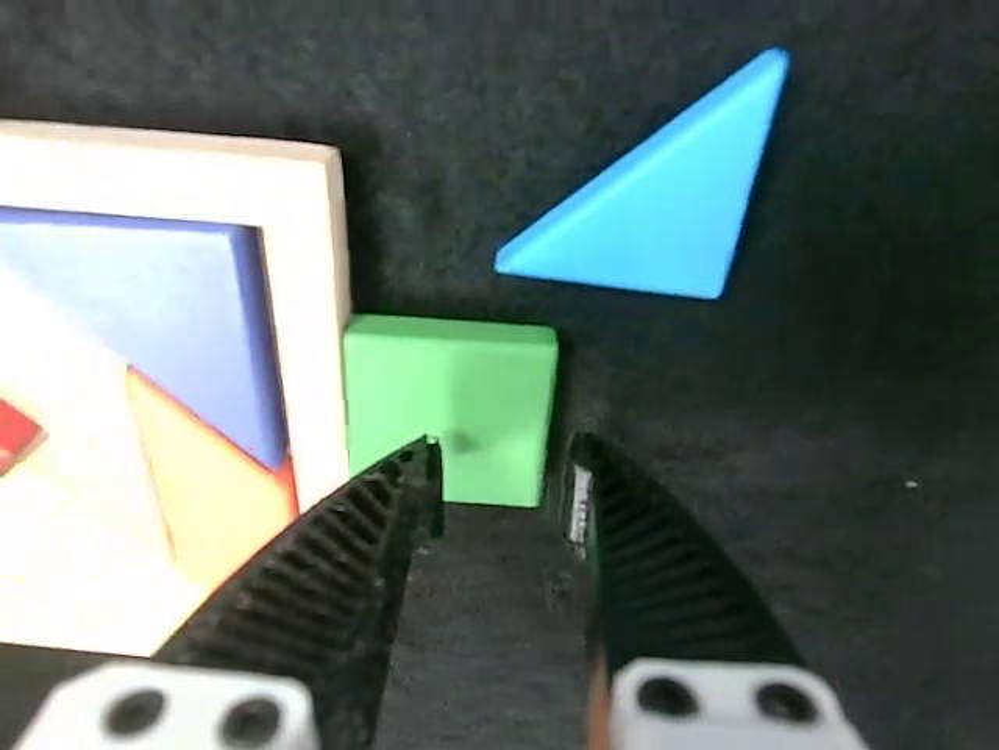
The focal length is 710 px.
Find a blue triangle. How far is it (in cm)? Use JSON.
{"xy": [653, 225], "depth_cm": 10.7}
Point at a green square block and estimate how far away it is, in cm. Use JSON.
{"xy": [470, 383], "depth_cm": 12.4}
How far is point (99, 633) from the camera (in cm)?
17.2
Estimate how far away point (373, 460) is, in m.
0.136
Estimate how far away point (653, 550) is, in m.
0.101
